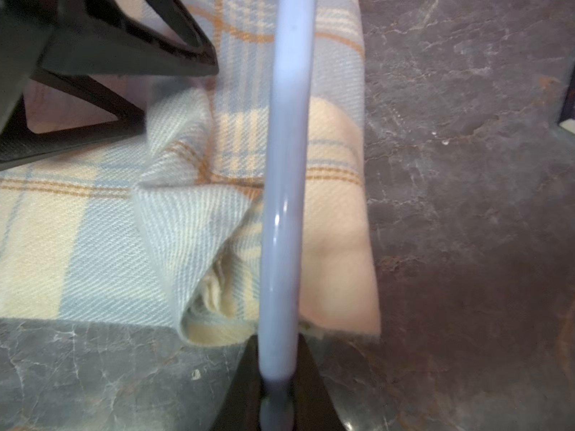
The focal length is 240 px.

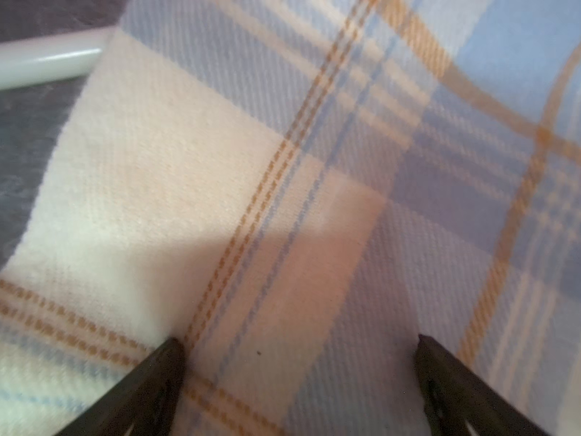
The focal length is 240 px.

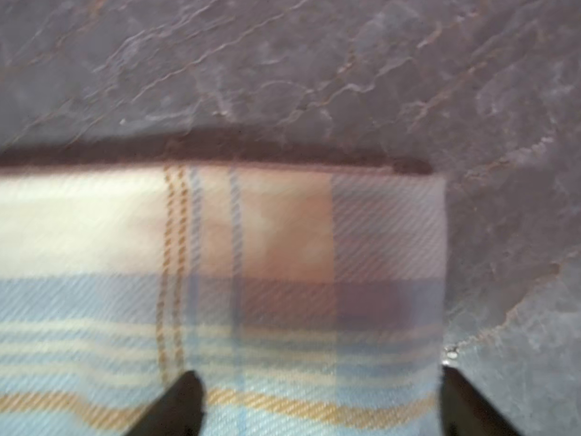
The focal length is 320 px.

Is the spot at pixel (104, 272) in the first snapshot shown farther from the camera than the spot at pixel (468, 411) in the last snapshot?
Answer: Yes
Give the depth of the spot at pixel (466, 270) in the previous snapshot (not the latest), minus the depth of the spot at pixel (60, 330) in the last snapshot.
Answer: -3.2 cm
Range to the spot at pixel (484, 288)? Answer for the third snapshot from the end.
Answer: 16.5 cm
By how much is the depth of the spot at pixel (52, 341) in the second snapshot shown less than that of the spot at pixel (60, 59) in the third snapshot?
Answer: 6.7 cm
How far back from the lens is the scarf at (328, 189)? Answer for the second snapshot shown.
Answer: 9.8 cm
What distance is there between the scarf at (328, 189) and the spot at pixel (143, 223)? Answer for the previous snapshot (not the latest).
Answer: 6.9 cm
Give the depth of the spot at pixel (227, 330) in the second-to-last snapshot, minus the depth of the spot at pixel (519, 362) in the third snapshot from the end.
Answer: -5.9 cm
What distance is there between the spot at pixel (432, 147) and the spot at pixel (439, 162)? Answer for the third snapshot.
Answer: 0.7 cm
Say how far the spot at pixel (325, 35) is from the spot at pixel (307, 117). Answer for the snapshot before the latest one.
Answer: 2.9 cm
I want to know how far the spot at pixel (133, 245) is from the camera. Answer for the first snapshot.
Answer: 12.7 cm
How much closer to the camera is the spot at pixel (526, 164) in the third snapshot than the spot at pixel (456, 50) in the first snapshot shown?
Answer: 10.5 cm
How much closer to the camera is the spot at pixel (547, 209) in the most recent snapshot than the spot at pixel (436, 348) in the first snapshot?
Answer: 2.1 cm
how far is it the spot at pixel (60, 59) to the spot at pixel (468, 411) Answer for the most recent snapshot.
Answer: 20.2 cm
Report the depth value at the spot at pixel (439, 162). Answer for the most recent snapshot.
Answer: 13.4 cm
